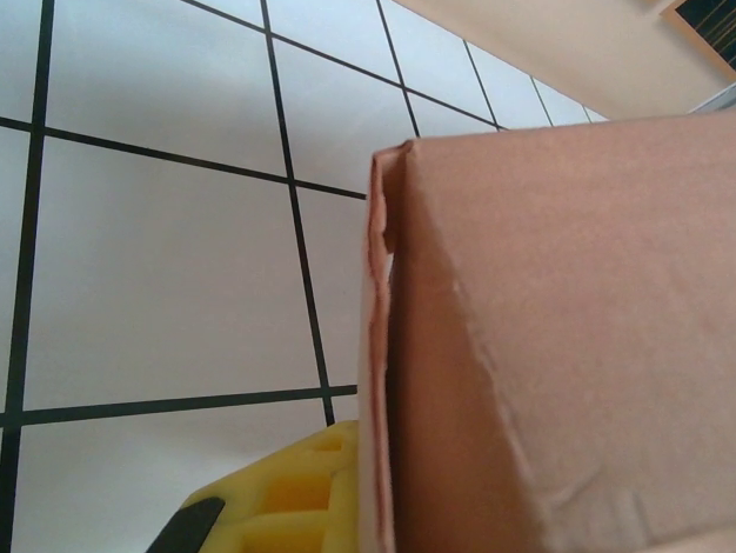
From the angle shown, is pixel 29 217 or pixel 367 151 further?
pixel 367 151

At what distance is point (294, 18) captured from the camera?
279 millimetres

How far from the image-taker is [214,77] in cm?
22.2

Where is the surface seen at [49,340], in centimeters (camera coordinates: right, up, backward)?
(-9.5, -1.9, -13.8)

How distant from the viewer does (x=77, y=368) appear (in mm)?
139

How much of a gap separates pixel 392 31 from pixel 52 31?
23.0 cm

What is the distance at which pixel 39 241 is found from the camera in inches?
5.81

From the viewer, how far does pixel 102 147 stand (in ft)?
0.570

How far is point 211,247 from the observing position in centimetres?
18.2

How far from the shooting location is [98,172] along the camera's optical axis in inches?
6.63

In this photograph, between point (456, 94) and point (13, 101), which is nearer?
point (13, 101)

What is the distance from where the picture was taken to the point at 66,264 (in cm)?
14.9

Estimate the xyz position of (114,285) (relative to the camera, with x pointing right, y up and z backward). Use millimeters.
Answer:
(-85, -3, -155)

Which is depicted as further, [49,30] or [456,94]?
[456,94]

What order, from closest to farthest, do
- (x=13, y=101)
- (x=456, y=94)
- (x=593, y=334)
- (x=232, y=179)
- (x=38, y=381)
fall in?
(x=593, y=334) < (x=38, y=381) < (x=13, y=101) < (x=232, y=179) < (x=456, y=94)

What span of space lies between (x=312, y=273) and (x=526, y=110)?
0.318 metres

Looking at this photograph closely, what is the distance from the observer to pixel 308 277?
204mm

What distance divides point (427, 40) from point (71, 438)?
14.13 inches

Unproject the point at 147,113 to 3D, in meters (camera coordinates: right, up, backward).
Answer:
(-0.091, 0.067, -0.191)

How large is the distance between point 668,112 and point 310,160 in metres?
0.606

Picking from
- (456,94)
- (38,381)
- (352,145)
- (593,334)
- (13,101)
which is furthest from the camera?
(456,94)

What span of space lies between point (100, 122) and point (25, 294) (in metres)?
0.075

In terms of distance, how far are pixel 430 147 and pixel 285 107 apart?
7.21 inches
